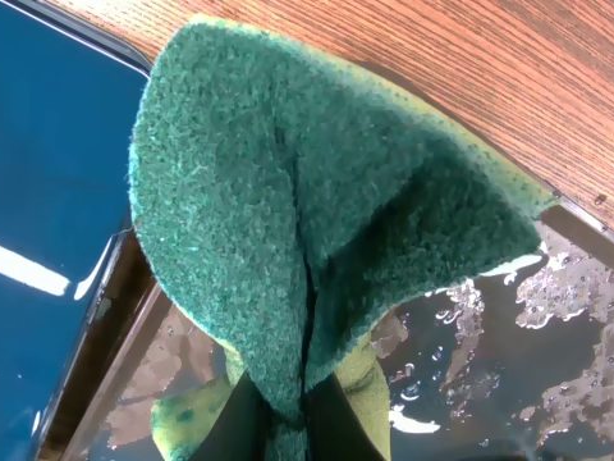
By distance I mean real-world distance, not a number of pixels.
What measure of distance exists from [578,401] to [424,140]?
281 mm

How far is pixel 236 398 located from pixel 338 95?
0.063 m

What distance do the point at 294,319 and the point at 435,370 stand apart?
19.8 cm

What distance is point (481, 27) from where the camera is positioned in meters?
0.186

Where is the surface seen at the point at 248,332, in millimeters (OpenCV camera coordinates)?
(-11, 20, 80)

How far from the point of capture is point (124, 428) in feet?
0.754

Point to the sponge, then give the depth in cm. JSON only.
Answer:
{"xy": [303, 206], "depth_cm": 8.7}

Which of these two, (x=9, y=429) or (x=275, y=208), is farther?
(x=9, y=429)

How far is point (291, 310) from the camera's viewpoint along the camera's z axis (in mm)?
81

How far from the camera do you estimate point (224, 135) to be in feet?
0.285

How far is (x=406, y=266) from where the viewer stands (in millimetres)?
83

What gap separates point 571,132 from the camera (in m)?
0.211

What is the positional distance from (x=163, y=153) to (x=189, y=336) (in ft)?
0.493

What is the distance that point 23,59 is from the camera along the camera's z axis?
0.161 metres

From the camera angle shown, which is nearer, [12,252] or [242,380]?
[242,380]

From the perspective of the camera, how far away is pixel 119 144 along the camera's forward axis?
0.582 feet

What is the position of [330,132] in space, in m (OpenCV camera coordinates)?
(0.005, -0.020, 0.087)

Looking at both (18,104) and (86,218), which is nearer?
(18,104)
